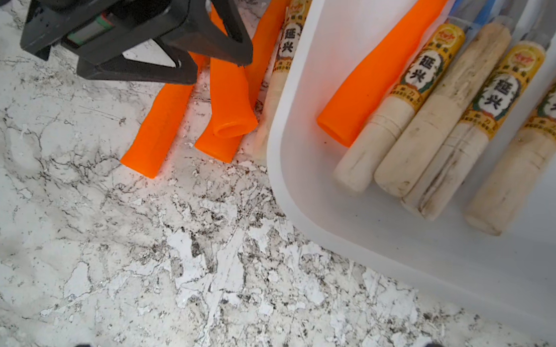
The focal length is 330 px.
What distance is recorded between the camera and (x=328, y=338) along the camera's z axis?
0.773 ft

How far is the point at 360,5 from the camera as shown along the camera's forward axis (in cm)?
28.2

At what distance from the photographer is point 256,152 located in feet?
0.848

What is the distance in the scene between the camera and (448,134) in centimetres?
22.6

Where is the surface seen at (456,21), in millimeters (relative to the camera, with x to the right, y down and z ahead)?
(124, -100, 250)

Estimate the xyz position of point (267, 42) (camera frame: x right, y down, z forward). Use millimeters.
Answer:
(-10, -100, 274)

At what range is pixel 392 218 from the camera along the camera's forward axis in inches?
9.65

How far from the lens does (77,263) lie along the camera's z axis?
0.269 m

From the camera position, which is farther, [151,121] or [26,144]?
[26,144]

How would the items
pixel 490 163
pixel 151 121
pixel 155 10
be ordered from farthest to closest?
1. pixel 151 121
2. pixel 490 163
3. pixel 155 10

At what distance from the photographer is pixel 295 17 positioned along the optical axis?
0.265 meters

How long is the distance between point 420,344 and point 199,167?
197 millimetres

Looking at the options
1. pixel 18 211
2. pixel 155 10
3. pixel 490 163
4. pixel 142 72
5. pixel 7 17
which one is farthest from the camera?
pixel 7 17

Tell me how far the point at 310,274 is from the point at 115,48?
0.604ft

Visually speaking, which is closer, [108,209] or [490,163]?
[490,163]

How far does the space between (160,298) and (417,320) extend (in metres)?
0.186

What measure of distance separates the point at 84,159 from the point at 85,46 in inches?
6.56

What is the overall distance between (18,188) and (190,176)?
170 mm

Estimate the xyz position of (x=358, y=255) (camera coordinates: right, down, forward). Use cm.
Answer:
(4.0, 3.9, 17.5)

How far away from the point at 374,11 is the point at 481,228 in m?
0.172

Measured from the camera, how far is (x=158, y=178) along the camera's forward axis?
10.75 inches

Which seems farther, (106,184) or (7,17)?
(7,17)

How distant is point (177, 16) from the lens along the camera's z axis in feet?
0.433
